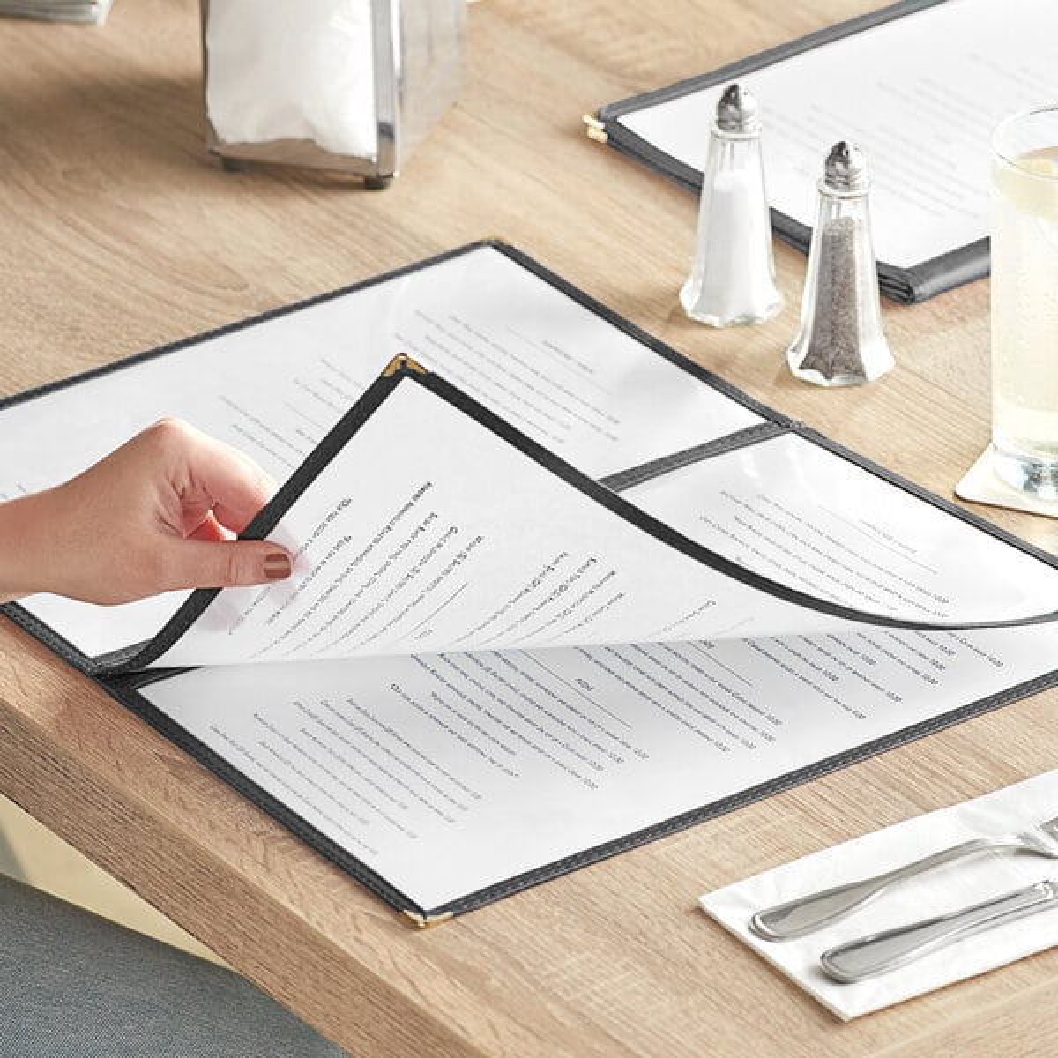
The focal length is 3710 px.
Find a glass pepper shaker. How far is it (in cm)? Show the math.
Position in the image: (841, 284)
Edges: (838, 385), (845, 143)
Apparent span = √((845 - 838)² + (385 - 143)²) = 242 px
Real span ≈ 9.7 cm
Depth = focal length × real span / apparent span = 3710 × 9.7 / 242 = 148.7 cm
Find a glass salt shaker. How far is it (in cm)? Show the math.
Position in the image: (732, 223)
Edges: (729, 325), (736, 85)
Apparent span = √((736 - 729)² + (325 - 85)²) = 240 px
Real span ≈ 9.9 cm
Depth = focal length × real span / apparent span = 3710 × 9.9 / 240 = 153.0 cm
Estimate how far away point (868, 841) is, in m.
1.25
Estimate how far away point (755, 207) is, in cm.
153.3
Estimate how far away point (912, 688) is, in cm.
131.9
